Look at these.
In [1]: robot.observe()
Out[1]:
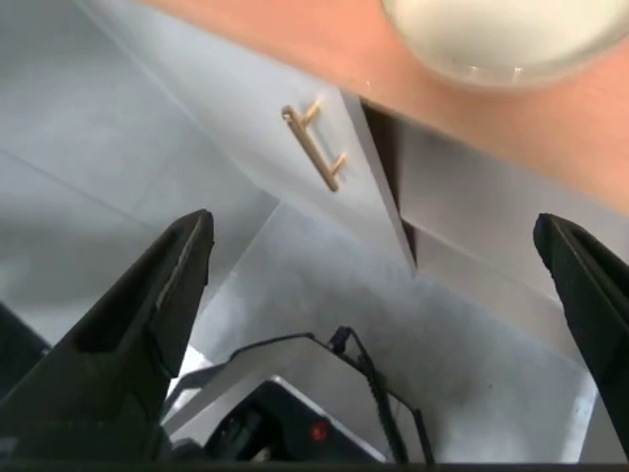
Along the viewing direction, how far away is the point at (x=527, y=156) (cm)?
About 21.5 cm
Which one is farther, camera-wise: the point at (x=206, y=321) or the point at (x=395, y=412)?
The point at (x=206, y=321)
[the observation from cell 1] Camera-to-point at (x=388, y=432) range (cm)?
About 80.6 cm
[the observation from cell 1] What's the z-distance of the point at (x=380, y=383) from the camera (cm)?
About 88.6 cm
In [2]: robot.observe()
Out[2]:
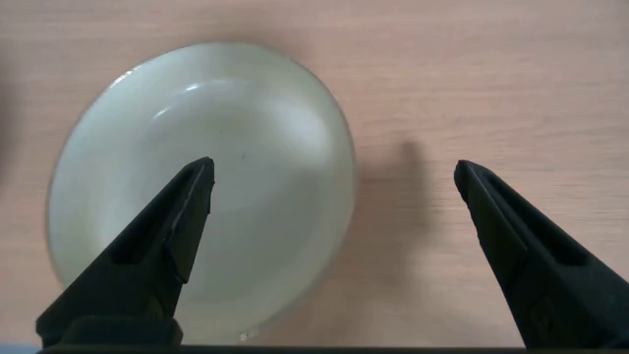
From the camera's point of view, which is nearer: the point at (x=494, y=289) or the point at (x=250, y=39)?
The point at (x=494, y=289)
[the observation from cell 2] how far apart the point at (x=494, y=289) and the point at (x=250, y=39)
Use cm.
About 21.5 cm
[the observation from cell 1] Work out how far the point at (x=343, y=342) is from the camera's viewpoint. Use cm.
About 96.3 cm
